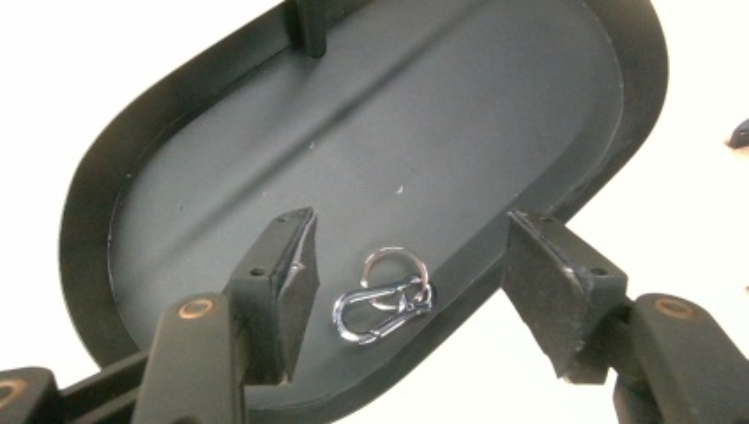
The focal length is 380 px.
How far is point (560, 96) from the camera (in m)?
0.211
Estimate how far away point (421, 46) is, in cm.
20.7
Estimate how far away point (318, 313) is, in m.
0.173
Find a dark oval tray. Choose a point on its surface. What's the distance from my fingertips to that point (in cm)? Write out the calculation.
Where the fingertips would meet: at (407, 237), depth ≈ 11.4 cm
Dark oval tray: at (472, 110), depth ≈ 20.3 cm
Ahead = object depth − fingertip depth = 20.3 − 11.4 = 8.9 cm
Right of the fingertips ≈ 4.2 cm
Down from the fingertips ≈ -6.1 cm
Total distance = √(ahead² + right² + down²) = √(8.9² + 4.2² + (-6.1)²) = 11.6 cm
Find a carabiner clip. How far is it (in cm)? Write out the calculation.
Position in the image: (417, 306)
Opposite edges: (333, 324), (431, 299)
Apparent size = √((431 − 333)² + (324 − 299)²) = 101 px
Physical size ≈ 4.6 cm
Depth = focal length × physical size / apparent size = 380 × 4.6 / 101 = 17.3 cm
